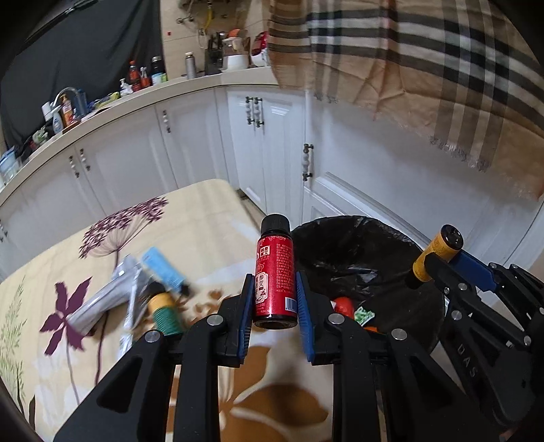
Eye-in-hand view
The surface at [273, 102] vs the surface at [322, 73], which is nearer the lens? surface at [322, 73]
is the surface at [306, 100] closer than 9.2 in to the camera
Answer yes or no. no
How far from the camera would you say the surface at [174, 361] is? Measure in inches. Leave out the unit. 2.5
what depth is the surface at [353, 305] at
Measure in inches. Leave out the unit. 13.1
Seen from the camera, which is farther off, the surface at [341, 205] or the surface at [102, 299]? surface at [341, 205]
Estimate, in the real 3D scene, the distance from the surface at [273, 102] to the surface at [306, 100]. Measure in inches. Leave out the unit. 6.4
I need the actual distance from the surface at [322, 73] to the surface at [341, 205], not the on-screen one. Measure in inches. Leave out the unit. 13.7
